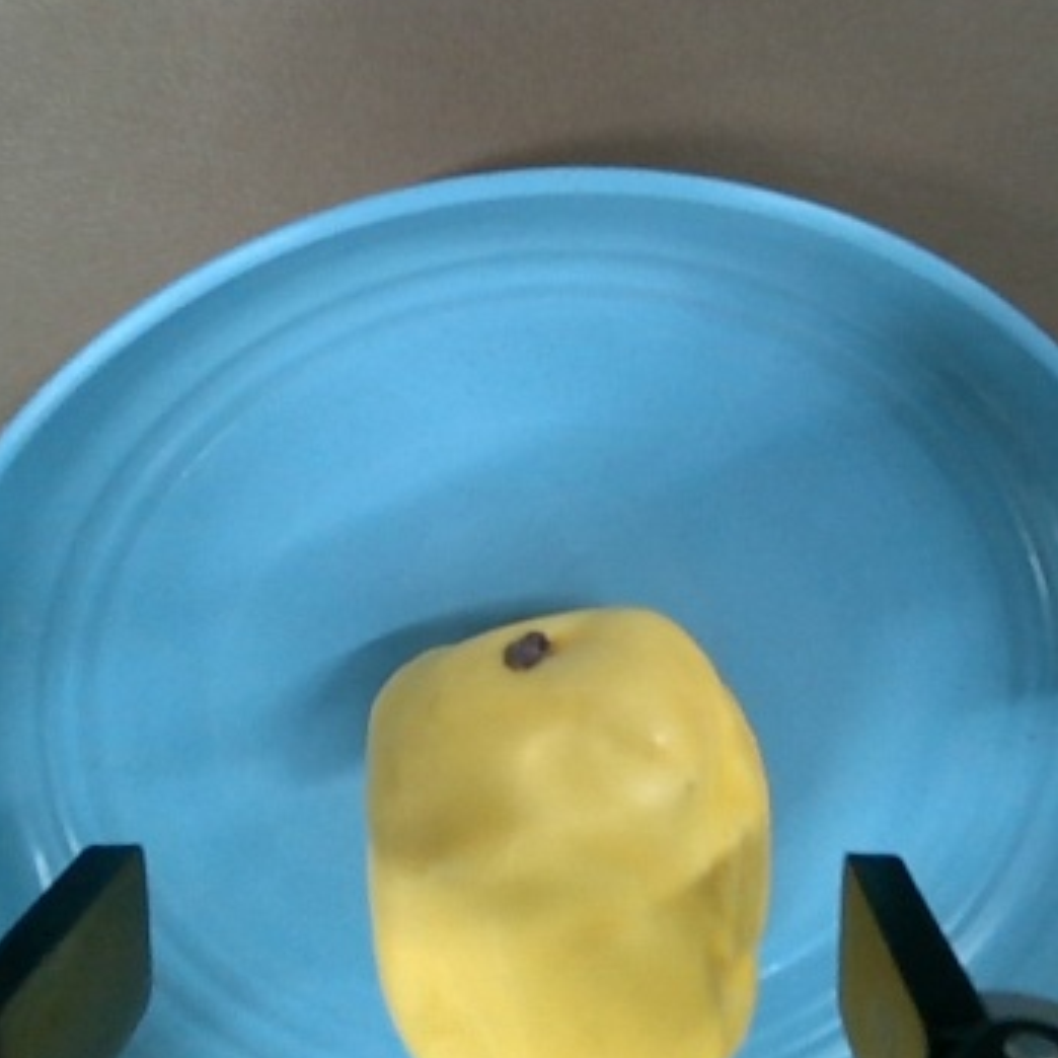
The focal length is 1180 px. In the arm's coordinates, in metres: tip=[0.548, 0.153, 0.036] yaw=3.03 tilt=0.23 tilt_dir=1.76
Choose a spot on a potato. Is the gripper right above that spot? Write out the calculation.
Potato: at (570, 867)
Spot straight below the gripper: (504, 876)
Gap right in the image ≈ 0.009 m
Gap up in the image ≈ 0.009 m
Image right, in the arm's axes = (cos(yaw), sin(yaw)) = (cos(3.03), sin(3.03)) = (-0.994, 0.111)
Image up, in the arm's axes = (-sin(yaw), cos(yaw)) = (-0.111, -0.994)
Move = gap right × image right + gap up × image up = 0.009 × (-0.994, 0.111) + 0.009 × (-0.111, -0.994) = (-0.010, -0.008) m
Target = tip + move = (0.548, 0.153) + (-0.010, -0.008) = (0.538, 0.145) m
Distance to move = √((-0.010)² + (-0.008)²) = 0.013 m
Lined up (within 0.02 m)? 0.013 < 0.02, so yes
